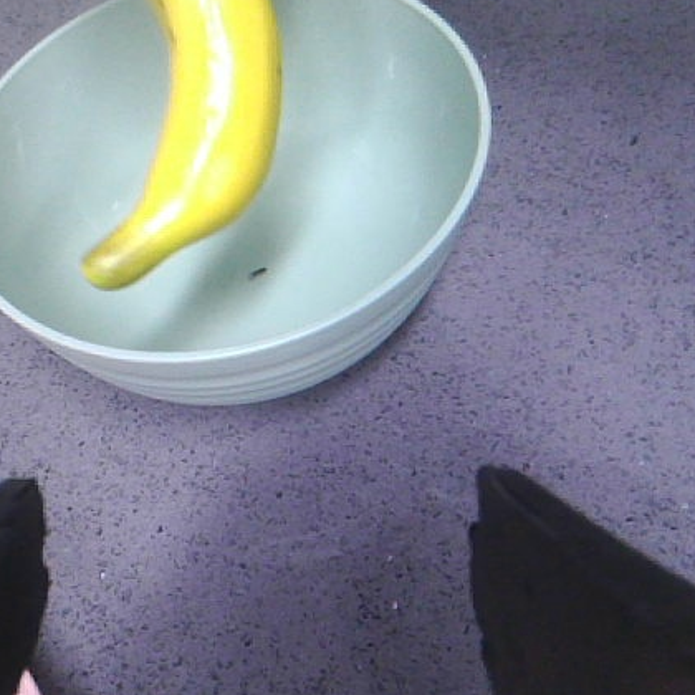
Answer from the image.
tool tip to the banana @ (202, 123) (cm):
15.2
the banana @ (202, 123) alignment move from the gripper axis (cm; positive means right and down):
(-1.1, -4.7)
